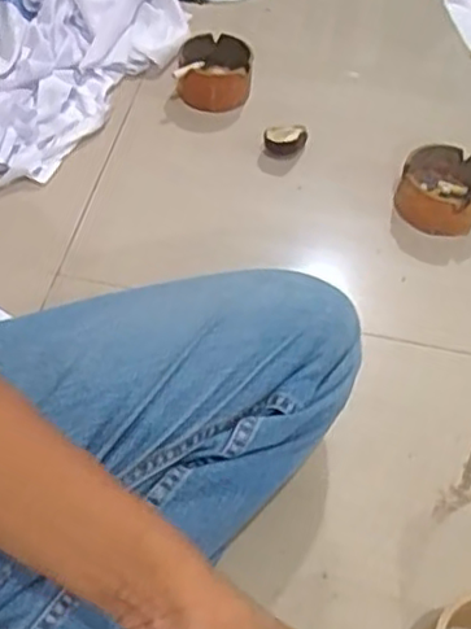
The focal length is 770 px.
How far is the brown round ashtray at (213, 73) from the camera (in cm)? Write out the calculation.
Edges: (211, 33), (211, 113)
Real size ≈ 9.0 cm
Size in the image = 113 − 33 = 80 px
Distance from the camera = focal length × real size ÷ size in the image = 770 × 9.0 ÷ 80 = 86.6 cm
